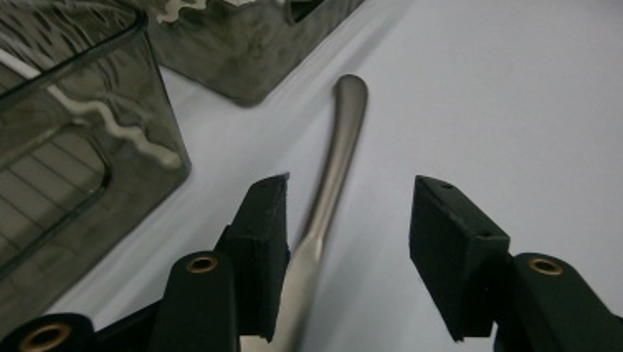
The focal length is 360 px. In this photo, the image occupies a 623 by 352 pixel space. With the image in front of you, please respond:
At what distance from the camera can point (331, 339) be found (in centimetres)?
13.0

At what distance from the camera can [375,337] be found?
0.13 meters

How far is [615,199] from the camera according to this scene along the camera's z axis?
171 millimetres

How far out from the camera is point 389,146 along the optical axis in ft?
0.61

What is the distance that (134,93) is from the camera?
0.12 metres

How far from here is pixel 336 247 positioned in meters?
0.15

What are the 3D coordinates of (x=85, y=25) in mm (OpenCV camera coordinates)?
(-87, -58, 139)

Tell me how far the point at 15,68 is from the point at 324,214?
0.639 feet

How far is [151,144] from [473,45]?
0.21 meters

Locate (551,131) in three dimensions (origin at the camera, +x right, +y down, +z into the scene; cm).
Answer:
(13.4, -2.5, 19.6)

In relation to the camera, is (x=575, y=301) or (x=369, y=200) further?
(x=369, y=200)

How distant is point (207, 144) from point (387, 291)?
111 millimetres

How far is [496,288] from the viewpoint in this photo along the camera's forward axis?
0.07 meters

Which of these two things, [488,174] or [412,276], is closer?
[412,276]

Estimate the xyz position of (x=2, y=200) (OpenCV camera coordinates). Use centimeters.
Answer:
(-13.1, 1.1, 15.4)

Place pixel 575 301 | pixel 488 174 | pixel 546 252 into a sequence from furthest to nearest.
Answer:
pixel 488 174 → pixel 546 252 → pixel 575 301

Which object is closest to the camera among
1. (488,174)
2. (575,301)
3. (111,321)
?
(575,301)

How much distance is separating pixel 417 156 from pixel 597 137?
4.18 inches

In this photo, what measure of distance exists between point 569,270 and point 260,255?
0.06 m

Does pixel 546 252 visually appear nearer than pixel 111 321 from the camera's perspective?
No

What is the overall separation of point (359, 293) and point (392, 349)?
0.02 meters

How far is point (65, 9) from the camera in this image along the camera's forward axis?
140 millimetres

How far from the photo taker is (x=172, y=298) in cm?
6.1
